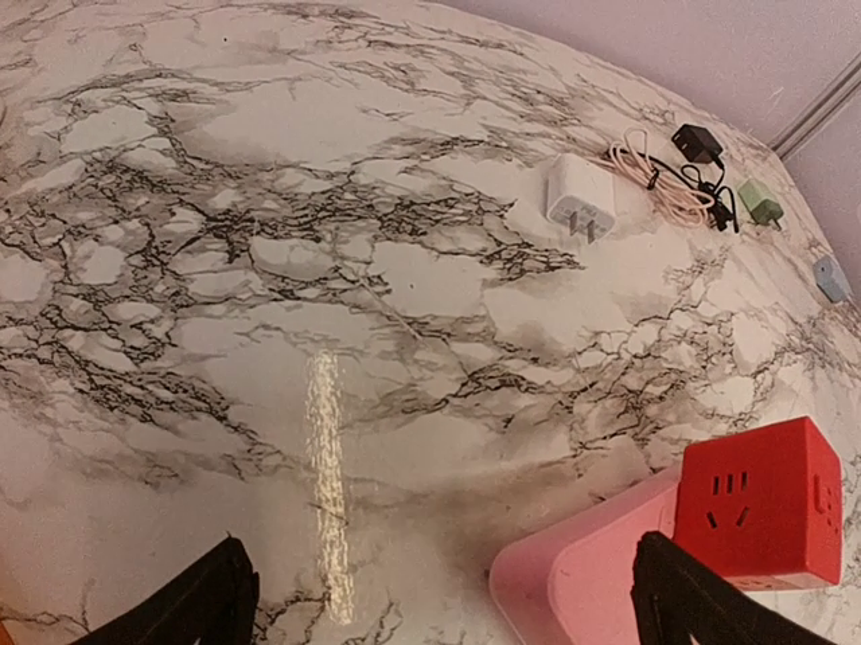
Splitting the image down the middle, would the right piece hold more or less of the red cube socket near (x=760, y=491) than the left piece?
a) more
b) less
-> a) more
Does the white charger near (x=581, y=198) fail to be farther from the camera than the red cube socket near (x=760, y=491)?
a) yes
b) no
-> b) no
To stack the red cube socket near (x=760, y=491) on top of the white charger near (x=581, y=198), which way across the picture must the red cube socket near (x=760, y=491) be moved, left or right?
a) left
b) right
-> a) left
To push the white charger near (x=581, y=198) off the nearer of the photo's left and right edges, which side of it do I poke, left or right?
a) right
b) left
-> b) left
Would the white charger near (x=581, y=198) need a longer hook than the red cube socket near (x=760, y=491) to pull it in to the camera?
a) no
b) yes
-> b) yes
